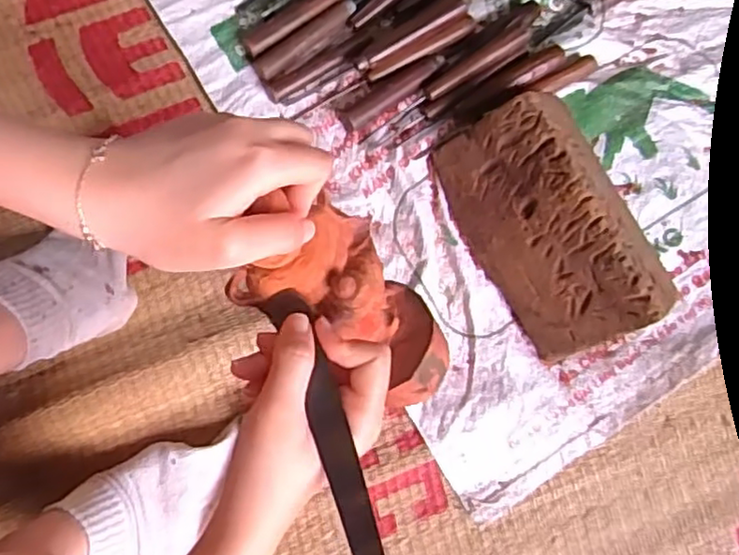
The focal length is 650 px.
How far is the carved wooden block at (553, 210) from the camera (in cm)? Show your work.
Edge pixels: (479, 118), (617, 338)
Real size ≈ 21.5 cm
Size in the image = √((617 − 479)² + (338 − 118)²) = 260 px
Distance = focal length × real size ÷ size in the image = 650 × 21.5 ÷ 260 = 53.8 cm
